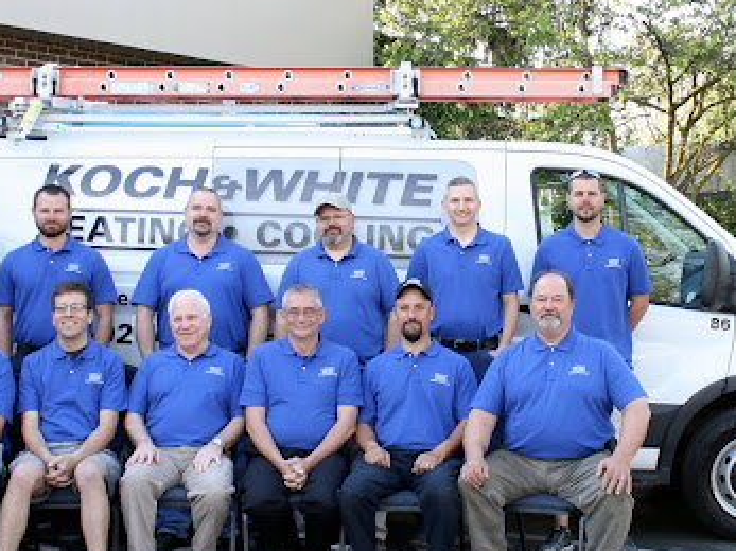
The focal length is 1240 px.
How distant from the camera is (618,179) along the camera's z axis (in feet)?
22.3

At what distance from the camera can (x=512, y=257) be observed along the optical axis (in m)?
6.29

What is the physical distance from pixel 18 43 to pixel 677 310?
6.78 m

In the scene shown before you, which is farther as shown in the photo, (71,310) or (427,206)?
(427,206)

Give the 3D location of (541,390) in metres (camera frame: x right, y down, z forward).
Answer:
(0.80, 0.53, 5.72)

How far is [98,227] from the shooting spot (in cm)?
690

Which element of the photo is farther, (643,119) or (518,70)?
(643,119)

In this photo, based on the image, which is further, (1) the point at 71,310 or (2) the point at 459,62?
(2) the point at 459,62

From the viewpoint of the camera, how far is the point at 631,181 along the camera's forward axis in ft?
22.3

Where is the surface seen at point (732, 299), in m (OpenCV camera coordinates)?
(1.97, 0.13, 6.73)

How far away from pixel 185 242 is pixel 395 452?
62.4 inches

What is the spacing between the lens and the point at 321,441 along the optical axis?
229 inches

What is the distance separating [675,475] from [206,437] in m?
2.73

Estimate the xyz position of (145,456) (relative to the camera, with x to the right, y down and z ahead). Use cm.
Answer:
(-103, 84, 564)

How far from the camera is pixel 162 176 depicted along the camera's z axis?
6.87 meters

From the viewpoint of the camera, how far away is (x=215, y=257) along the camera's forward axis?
6352 millimetres

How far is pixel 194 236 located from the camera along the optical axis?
20.8 feet

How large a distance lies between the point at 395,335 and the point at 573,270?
3.17ft

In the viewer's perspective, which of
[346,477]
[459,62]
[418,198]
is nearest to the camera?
[346,477]

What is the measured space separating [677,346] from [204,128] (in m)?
2.88

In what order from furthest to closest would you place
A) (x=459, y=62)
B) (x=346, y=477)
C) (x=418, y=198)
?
(x=459, y=62) → (x=418, y=198) → (x=346, y=477)

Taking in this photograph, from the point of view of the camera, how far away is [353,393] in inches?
229

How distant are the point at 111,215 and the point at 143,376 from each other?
135 cm
